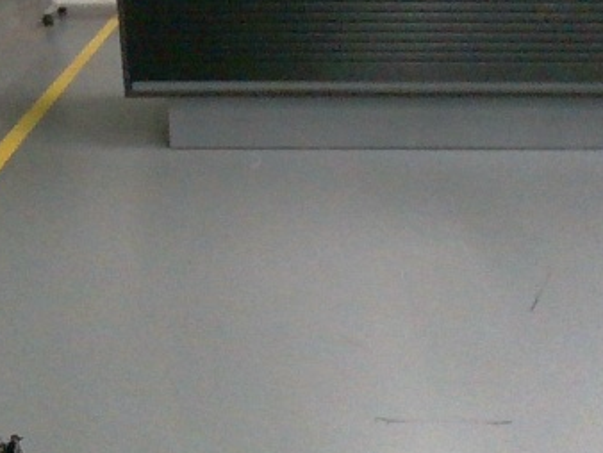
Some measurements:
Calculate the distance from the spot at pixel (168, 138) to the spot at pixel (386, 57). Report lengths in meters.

0.61m

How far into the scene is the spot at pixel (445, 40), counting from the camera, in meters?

1.74m

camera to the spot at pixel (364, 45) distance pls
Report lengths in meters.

1.74m

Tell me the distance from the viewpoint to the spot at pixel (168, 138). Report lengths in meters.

1.95m

